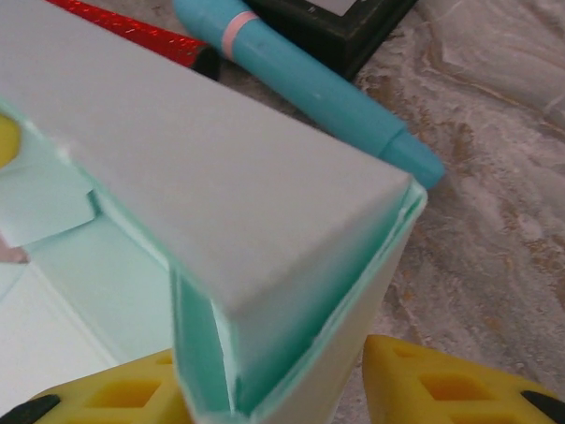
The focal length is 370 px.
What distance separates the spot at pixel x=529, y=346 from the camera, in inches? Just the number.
7.7
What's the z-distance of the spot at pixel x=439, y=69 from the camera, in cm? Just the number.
26.8
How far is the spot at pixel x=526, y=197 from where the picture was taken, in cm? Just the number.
22.7
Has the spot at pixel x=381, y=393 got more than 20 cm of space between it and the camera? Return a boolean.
false
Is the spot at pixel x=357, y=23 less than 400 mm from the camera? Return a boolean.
true
